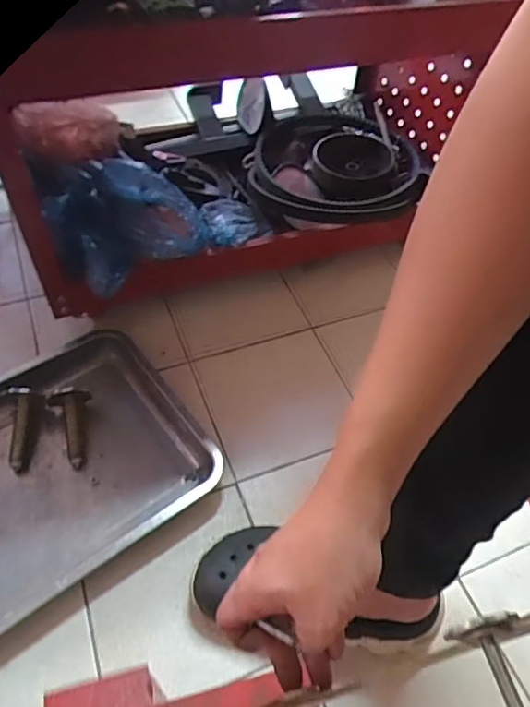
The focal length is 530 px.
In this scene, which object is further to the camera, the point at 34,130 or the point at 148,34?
the point at 34,130

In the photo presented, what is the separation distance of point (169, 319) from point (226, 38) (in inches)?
15.02

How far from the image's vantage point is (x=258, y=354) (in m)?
0.779

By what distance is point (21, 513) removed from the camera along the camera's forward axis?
0.597 m

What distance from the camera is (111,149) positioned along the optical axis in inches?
28.75

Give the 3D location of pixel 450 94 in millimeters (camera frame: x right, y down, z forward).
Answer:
(285, -398, 817)

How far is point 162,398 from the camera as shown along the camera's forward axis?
0.697 meters

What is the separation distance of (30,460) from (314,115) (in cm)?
69.2

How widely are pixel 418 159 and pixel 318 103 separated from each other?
0.203 metres

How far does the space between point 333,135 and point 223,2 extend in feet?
0.984

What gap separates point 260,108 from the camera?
0.824 meters

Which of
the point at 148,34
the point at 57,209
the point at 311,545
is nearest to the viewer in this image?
the point at 311,545

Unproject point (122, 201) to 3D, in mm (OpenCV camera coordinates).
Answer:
(-184, -196, 685)

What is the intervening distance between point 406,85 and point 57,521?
2.744 feet

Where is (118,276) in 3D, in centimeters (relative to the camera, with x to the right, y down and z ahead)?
(-17.7, -9.3, 64.3)

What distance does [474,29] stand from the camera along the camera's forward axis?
611 mm

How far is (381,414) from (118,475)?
1.537 ft

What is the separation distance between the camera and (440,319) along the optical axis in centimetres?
24.8

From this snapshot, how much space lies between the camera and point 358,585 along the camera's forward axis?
0.270 m

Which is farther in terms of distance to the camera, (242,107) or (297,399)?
(242,107)

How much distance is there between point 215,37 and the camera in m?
0.483

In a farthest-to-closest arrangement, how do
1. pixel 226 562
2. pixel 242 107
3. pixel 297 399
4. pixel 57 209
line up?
pixel 242 107 > pixel 297 399 > pixel 57 209 > pixel 226 562

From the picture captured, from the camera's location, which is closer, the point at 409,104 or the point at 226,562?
the point at 226,562
